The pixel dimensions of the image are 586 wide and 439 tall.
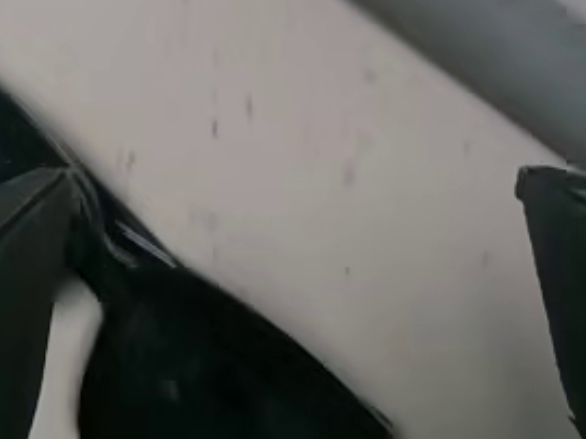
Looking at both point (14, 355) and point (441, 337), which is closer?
point (14, 355)

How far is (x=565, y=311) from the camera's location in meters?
0.114

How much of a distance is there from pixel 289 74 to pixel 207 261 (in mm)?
52

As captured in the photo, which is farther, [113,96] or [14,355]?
[113,96]

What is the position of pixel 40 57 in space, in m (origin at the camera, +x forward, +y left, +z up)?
(0.206, 0.063, 0.040)

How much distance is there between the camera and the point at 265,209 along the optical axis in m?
0.211

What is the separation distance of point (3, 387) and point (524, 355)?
150 millimetres

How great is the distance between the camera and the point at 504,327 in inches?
8.56

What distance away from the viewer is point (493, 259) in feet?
0.719

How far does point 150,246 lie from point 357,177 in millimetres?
54

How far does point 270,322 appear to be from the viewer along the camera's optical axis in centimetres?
20.6

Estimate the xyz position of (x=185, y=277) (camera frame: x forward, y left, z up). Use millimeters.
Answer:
(203, 25, -13)

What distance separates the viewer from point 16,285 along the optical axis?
0.101 metres

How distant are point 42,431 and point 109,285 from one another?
0.036 metres

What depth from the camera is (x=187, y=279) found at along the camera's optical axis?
20.3cm

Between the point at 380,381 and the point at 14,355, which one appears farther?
the point at 380,381

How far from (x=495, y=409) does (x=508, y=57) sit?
0.085m

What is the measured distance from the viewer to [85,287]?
0.201 meters

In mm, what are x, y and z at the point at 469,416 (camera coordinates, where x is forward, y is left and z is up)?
(213, -41, -46)

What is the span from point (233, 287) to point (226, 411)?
28 millimetres

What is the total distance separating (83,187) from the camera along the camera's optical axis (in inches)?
7.99
